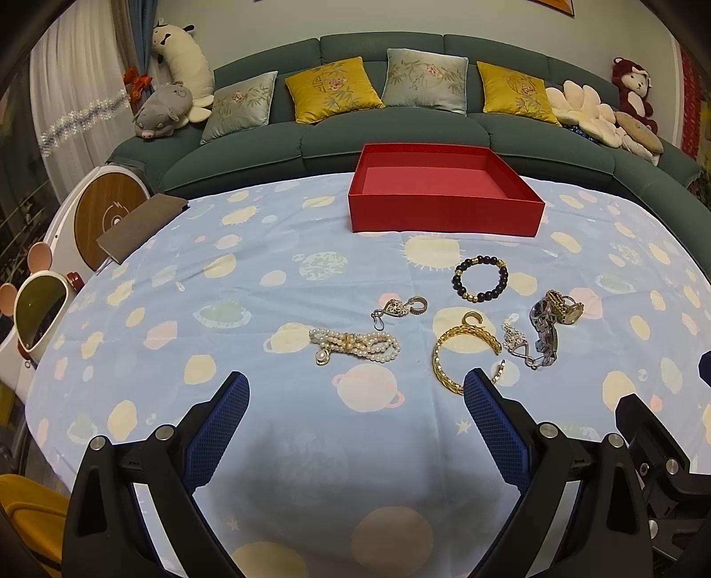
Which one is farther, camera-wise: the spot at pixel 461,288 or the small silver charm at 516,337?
the spot at pixel 461,288
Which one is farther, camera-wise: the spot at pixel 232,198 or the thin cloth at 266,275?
the spot at pixel 232,198
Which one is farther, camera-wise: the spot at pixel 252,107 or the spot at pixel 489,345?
the spot at pixel 252,107
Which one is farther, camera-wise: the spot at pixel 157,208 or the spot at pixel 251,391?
the spot at pixel 157,208
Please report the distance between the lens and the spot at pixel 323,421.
6.8 inches
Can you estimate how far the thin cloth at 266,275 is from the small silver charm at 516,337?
10.0 inches
